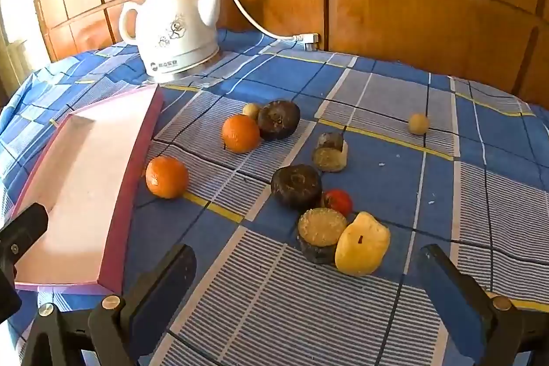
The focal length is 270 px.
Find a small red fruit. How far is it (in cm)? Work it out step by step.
Pixel: (337, 198)
Opposite edges: (324, 193), (352, 207)
Size in the image = √((352 − 324)² + (207 − 193)²) = 31 px
Actual size ≈ 2.6 cm
Depth = focal length × actual size / size in the image = 270 × 2.6 / 31 = 22.6 cm
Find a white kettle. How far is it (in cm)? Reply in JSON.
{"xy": [176, 20], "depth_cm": 34.4}
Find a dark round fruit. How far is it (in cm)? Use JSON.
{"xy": [278, 119], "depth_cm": 27.5}
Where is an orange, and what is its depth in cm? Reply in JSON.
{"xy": [166, 174], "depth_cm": 20.8}
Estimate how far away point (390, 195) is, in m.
0.235
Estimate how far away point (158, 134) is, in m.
0.296
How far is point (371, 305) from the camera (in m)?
0.164
